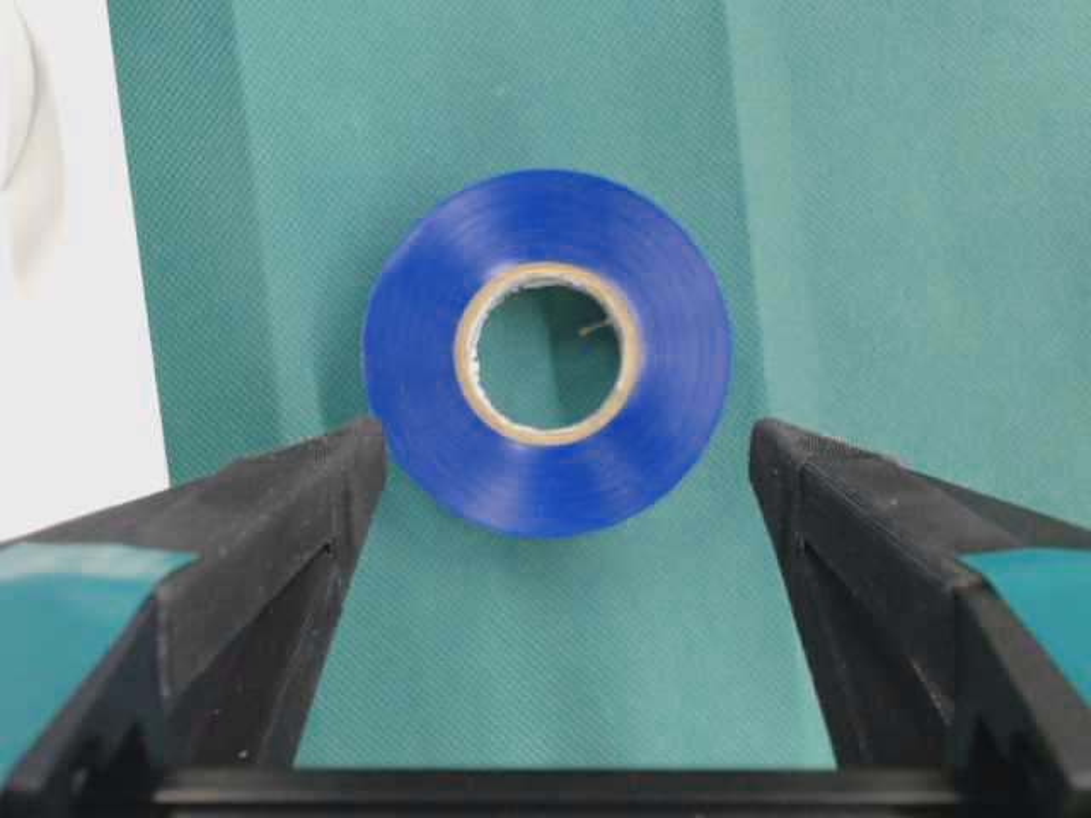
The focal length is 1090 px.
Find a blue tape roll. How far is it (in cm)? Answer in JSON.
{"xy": [554, 222], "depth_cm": 21.9}
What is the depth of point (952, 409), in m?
0.236
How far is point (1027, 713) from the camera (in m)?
0.084
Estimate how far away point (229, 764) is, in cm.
12.4
